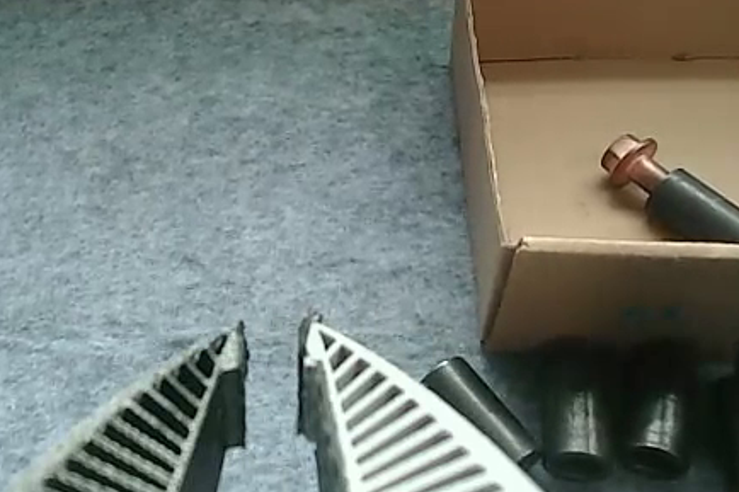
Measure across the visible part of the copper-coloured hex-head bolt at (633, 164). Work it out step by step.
Actual size ≈ 1.5 cm
Endpoints: (631, 181), (638, 139)
Apparent size = √((638 − 631)² + (181 − 139)²) = 43 px
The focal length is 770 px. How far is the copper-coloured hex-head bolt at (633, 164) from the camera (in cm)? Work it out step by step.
Depth = focal length × actual size ÷ apparent size = 770 × 1.5 ÷ 43 = 26.9 cm
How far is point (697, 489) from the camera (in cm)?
20.9
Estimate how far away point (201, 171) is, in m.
0.300
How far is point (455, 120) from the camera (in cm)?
31.0
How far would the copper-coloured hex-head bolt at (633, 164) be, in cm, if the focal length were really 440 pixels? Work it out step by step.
Depth = focal length × actual size ÷ apparent size = 440 × 1.5 ÷ 43 = 15.3 cm
